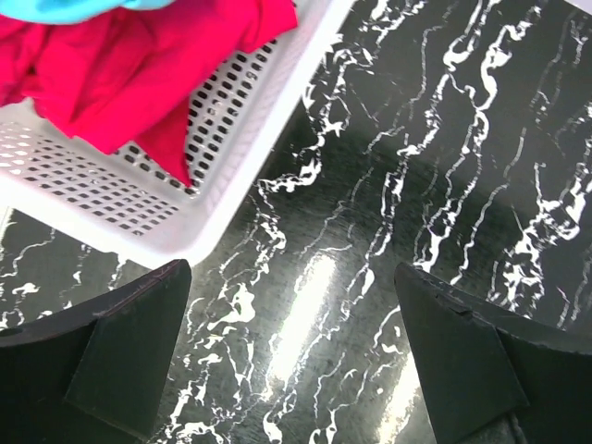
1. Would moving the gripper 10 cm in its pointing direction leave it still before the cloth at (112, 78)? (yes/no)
Yes
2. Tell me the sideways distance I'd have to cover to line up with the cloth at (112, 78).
Left 13.2 cm
